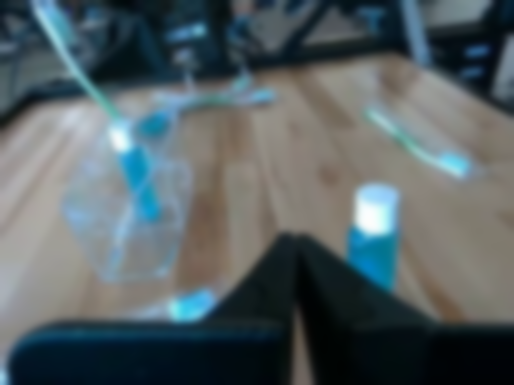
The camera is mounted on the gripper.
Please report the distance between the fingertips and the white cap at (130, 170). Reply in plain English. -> From the end effector fingertips to the white cap at (130, 170) it is 25 cm.
